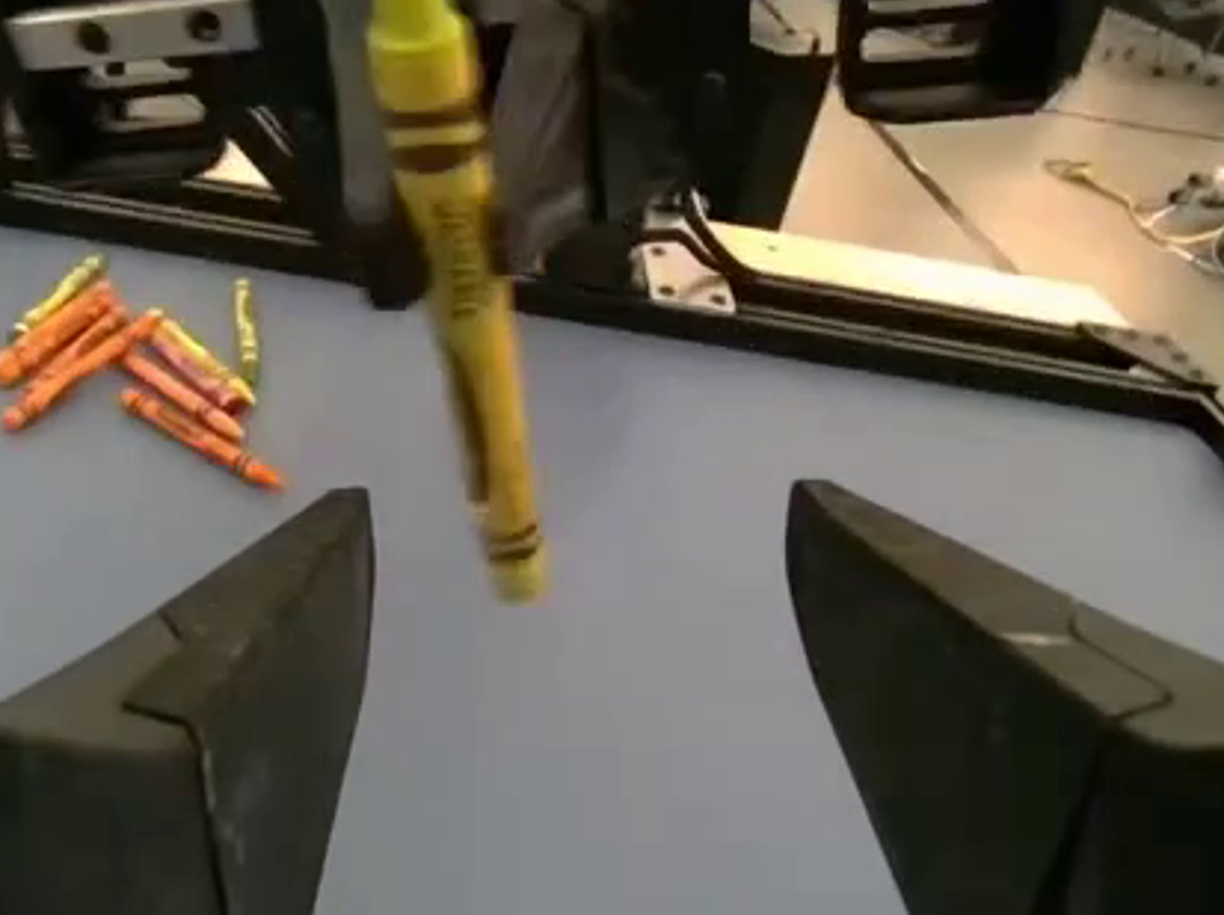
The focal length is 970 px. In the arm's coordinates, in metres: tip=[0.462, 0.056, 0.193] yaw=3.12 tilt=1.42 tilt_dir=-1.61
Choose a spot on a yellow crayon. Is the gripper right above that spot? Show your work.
Yellow crayon: pixel (425, 81)
Where the gripper would land: below the image
Error right in the image ≈ -0.023 m
Error up in the image ≈ 0.006 m
Image right, in the arm's axes = (cos(yaw), sin(yaw)) = (cos(3.12), sin(3.12)) = (-1.000, 0.022)
Image up, in the arm's axes = (-sin(yaw), cos(yaw)) = (-0.022, -1.000)
Move = error right × image right + error up × image up = -0.023 × (-1.000, 0.022) + 0.006 × (-0.022, -1.000) = (0.023, -0.007) m
Target = tip + move = (0.462, 0.056) + (0.023, -0.007) = (0.485, 0.049) m
Length of the move = √(0.023² + (-0.007)²) = 0.024 m
Lined up (within 0.02 m)? 0.024 ≥ 0.02, so no
